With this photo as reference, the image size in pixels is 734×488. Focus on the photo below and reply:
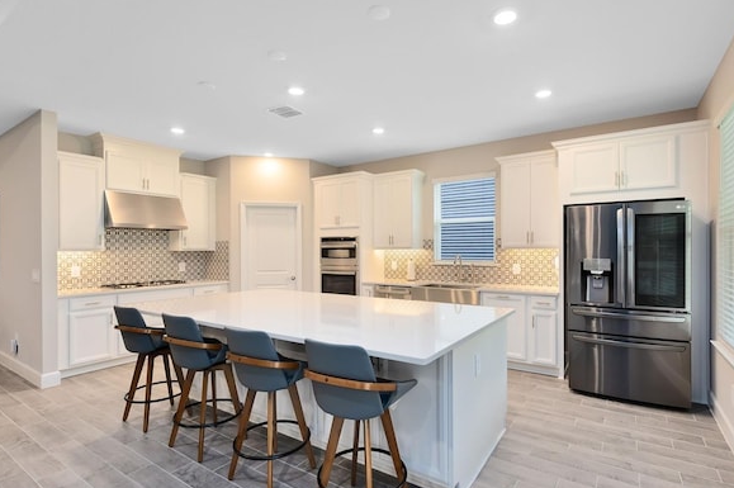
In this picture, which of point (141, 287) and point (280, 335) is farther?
point (141, 287)

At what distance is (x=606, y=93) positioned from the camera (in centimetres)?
348

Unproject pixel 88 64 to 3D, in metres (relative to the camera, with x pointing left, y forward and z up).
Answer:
(2.01, 3.01, 1.30)

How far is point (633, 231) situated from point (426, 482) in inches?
107

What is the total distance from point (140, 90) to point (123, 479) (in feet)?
9.59

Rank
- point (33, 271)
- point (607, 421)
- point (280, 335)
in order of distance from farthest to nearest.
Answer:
point (33, 271), point (607, 421), point (280, 335)

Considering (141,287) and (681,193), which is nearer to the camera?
(681,193)

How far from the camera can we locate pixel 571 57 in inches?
112

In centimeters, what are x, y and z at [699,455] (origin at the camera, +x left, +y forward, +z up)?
(-215, 257, -137)

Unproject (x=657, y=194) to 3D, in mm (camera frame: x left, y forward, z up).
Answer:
(-2576, 3535, 438)

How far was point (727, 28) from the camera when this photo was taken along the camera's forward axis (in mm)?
2457

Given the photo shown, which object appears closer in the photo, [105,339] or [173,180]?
[105,339]

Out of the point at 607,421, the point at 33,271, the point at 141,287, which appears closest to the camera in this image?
the point at 607,421

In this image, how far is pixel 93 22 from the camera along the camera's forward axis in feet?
8.09

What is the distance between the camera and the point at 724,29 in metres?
2.47

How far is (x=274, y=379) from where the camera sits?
7.12 ft

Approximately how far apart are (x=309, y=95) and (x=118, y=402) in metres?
3.17

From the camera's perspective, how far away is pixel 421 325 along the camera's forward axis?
2.38m

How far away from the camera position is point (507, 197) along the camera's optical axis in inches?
182

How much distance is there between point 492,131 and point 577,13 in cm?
232

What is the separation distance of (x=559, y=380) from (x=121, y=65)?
472 cm

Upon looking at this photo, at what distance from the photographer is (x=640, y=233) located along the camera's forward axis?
344 cm

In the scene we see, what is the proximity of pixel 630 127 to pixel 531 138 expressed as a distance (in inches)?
39.4
